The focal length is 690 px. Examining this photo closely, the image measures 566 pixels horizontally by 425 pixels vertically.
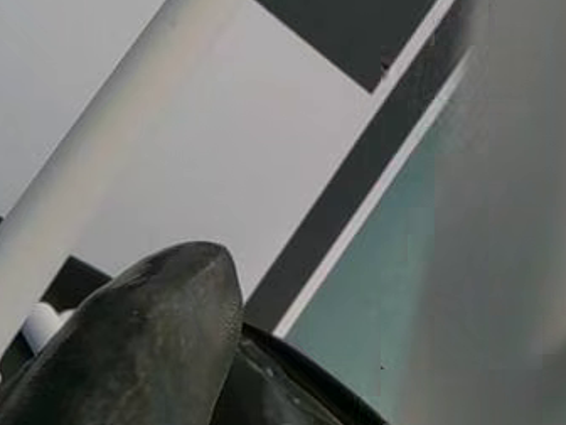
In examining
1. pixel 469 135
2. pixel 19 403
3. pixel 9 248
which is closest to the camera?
pixel 19 403

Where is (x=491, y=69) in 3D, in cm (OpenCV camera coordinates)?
(2.8, -1.9, 8.8)

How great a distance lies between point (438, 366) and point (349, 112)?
0.729m

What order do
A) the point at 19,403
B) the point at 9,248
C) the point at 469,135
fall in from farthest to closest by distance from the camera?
the point at 9,248 > the point at 469,135 > the point at 19,403

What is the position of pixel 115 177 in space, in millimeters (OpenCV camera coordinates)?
(-74, -15, 321)

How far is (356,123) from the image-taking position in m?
0.817

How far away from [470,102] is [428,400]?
0.042m

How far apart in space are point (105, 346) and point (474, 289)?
0.155ft

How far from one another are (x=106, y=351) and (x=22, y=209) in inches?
10.25

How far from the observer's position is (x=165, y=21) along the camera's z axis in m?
0.310

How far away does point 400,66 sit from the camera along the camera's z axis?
0.812 metres

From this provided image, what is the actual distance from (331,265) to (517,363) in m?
0.791

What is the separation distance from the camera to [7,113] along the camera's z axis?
590 millimetres

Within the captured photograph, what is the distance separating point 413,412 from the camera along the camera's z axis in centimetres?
9.6

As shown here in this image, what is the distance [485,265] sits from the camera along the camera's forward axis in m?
0.089

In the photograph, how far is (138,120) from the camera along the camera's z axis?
12.30 inches

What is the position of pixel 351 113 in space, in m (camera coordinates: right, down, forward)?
(0.083, -0.116, 0.808)

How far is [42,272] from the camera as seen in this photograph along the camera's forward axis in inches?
12.52

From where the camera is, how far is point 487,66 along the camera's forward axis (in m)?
0.088

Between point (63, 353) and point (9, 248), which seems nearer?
point (63, 353)

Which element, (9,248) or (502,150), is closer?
(502,150)

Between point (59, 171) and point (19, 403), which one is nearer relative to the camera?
point (19, 403)
